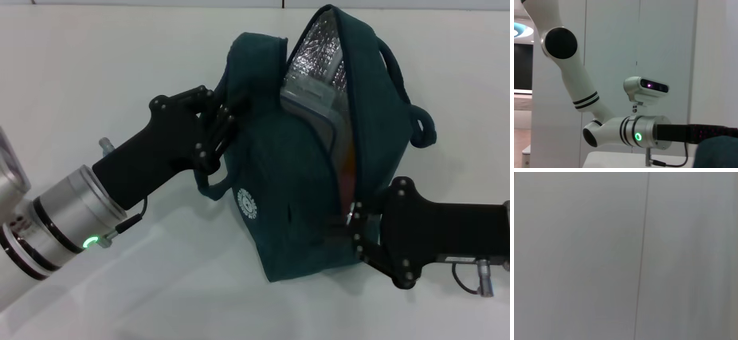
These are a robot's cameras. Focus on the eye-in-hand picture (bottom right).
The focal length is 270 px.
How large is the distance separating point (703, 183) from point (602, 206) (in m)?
0.578

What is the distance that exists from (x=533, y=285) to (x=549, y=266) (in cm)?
4.5

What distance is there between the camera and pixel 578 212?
1.745 ft

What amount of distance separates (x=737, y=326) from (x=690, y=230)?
1.986ft

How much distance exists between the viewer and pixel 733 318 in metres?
1.237

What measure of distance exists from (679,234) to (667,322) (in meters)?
0.271

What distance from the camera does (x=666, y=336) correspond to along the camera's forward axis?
0.776 metres

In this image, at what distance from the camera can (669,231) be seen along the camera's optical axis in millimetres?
813

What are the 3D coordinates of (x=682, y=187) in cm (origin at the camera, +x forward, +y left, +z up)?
(89.4, -18.2, 22.3)

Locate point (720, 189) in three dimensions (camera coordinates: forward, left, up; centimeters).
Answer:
(117.4, -39.7, 27.9)

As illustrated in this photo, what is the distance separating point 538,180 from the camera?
46.3cm

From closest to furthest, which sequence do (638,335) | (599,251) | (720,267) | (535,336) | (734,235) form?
(535,336), (599,251), (638,335), (720,267), (734,235)

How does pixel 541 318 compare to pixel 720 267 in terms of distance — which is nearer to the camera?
pixel 541 318

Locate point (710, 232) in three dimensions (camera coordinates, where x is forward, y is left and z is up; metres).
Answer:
(1.063, -0.322, 0.089)

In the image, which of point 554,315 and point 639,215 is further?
point 639,215

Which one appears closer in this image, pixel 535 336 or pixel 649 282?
pixel 535 336

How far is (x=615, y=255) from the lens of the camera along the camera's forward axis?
614 mm

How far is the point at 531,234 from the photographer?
44.8 cm

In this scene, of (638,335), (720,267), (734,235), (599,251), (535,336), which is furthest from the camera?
(734,235)

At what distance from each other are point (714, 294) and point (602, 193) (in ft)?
2.221

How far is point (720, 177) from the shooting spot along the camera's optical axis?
3.861 ft

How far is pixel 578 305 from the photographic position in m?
0.524

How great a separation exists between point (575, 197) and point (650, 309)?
0.356m
